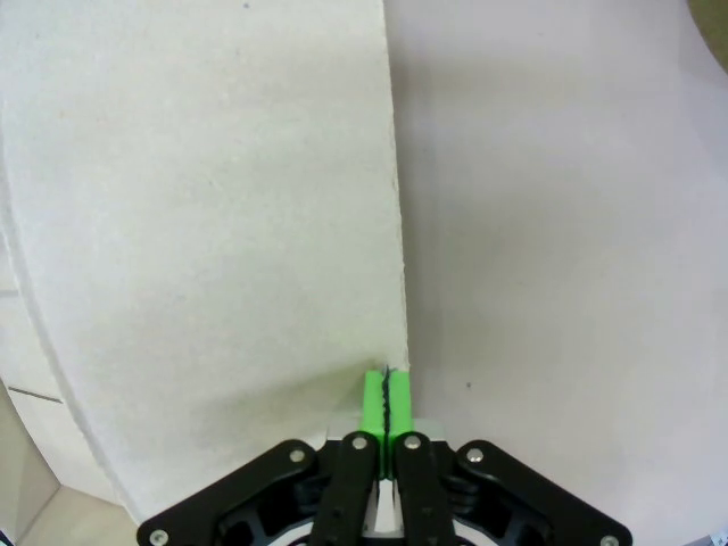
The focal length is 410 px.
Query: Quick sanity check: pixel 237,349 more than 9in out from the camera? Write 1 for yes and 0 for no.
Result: 0
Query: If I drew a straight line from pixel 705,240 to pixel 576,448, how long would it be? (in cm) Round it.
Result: Roughly 14cm.
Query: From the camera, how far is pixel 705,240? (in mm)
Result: I'd say 152mm.
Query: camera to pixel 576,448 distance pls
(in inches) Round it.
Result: Somewhere near 8in.
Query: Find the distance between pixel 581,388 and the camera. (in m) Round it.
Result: The camera is 0.19m from pixel 581,388.
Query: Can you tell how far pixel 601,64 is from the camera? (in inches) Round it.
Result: Pixel 601,64 sits about 5in away.
